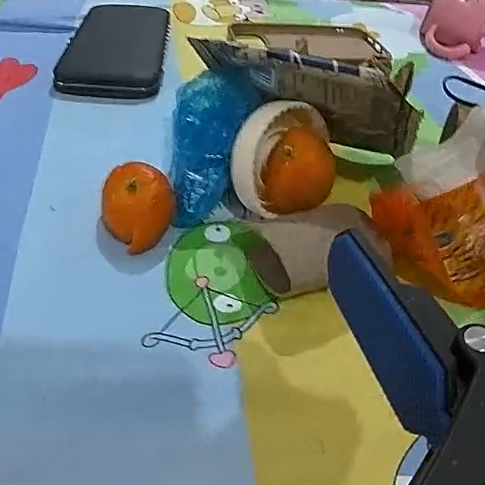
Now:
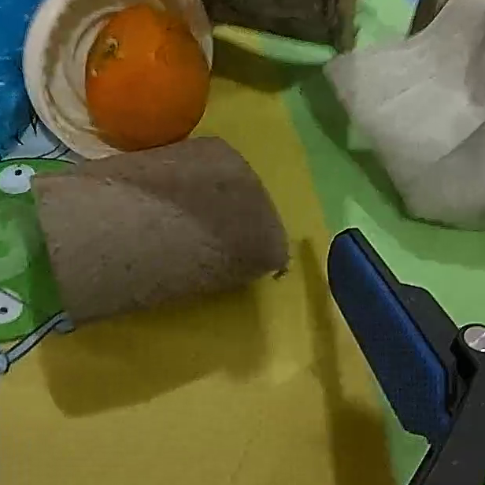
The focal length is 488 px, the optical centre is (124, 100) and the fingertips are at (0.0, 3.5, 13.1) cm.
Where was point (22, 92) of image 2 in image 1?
[226, 178]
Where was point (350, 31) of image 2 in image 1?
[410, 140]
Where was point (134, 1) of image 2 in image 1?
[290, 124]
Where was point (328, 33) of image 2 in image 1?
[394, 143]
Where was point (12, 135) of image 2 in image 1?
[212, 206]
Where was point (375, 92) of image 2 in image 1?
[425, 178]
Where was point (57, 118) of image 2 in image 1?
[255, 194]
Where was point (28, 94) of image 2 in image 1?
[232, 179]
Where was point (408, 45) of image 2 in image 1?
[441, 148]
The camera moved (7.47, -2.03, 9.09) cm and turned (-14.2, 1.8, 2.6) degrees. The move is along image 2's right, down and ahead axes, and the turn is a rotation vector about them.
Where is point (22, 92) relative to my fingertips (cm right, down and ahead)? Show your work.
Match in image 1: (226, 178)
Lens distortion: small
With the camera's turn undone = (226, 178) rotated by (14.2, -1.8, -2.6) degrees = (210, 52)
Disparity in x = 210 - 22 = 188 px
Pixels from centre = 210 - 124 = 86 px
Depth = (focal length * move right - pixels from centre * move ahead) / disparity = (488 * 7.47 - 86 * 9.09) / 188 = (3645.36 - 781.74) / 188 = 2863.62 / 188 = 15.2 cm
Right of the camera = (x - centre x) * depth / focal length = (22 - 124) * 15.2 / 488 = -3.2 cm
Down from the camera = (y - centre y) * depth / focal length = (92 - 100) * 15.2 / 488 = -0.2 cm
From the fingertips = (right, down, depth) - fingertips = (-3.2, -0.2, 15.2) - (0.0, 3.5, 13.1) = (-3.2, -3.7, 2.1) cm
Would closing now pinch that exact spot? no
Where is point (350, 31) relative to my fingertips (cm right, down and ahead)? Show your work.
Match in image 1: (410, 140)
Lens distortion: too large to triangulate
Depth ≈ 15.0 cm
Right of the camera ≈ 7.6 cm
Down from the camera ≈ -2.3 cm
From the fingertips = (right, down, depth) - fingertips = (7.6, -2.3, 15.0) - (0.0, 3.5, 13.1) = (7.6, -5.8, 1.9) cm
Would closing now pinch that exact spot? no
